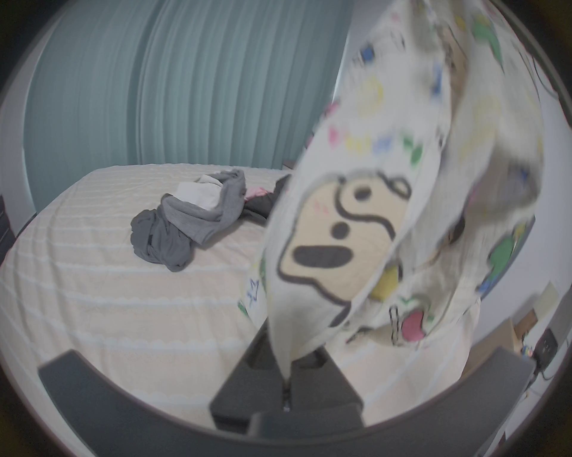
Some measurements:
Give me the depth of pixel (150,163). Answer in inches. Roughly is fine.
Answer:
37 in.
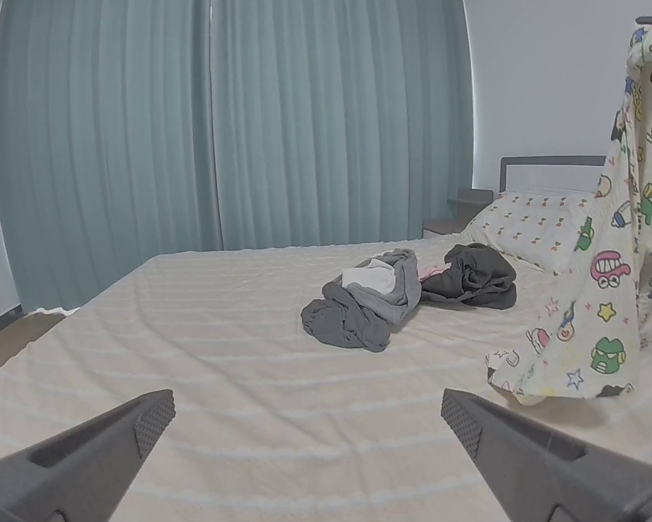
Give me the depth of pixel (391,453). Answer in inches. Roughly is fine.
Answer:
13 in.
